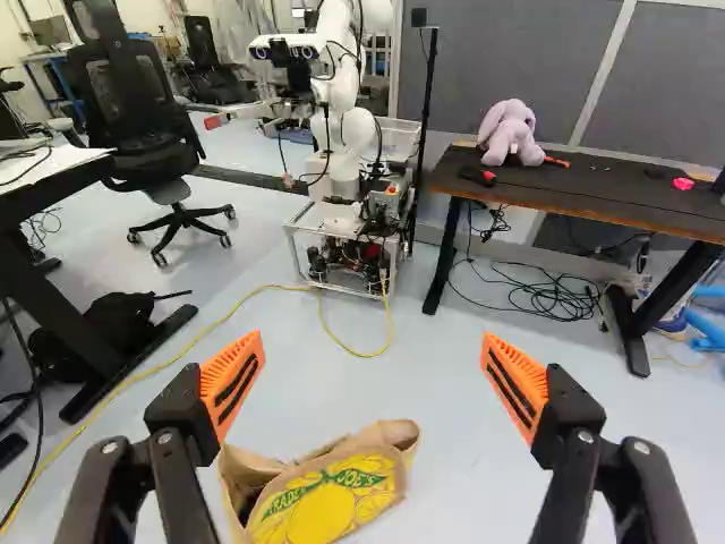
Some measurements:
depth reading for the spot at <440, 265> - 53 in
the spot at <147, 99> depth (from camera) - 46 in
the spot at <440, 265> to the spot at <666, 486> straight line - 51 in
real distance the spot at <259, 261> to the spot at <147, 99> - 35 in
